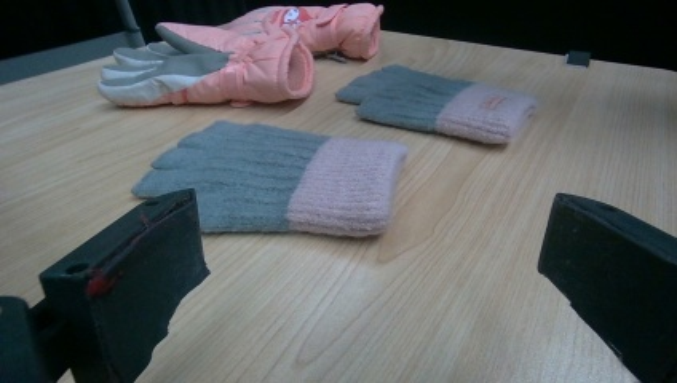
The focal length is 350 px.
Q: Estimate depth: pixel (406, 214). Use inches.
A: 7.5
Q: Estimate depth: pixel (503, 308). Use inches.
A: 5.6
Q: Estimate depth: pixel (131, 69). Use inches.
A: 12.7
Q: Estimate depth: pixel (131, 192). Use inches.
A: 8.5
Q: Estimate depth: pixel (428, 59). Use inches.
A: 15.5
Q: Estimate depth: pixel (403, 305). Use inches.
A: 5.7
